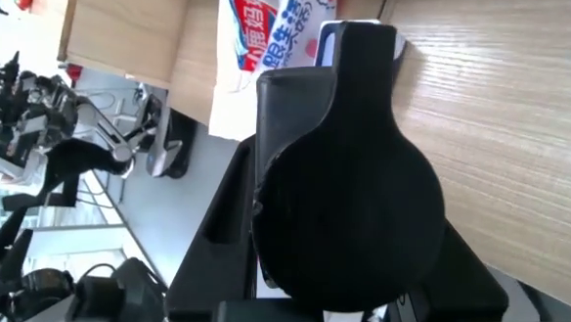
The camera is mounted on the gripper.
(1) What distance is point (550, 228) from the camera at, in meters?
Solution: about 0.284m
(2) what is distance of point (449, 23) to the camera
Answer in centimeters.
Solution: about 37.0cm
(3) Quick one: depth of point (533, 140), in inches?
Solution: about 11.8in
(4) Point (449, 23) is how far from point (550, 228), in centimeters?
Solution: about 23.9cm
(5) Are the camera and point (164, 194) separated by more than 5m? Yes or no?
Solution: no
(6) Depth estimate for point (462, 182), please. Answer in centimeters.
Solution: about 33.9cm
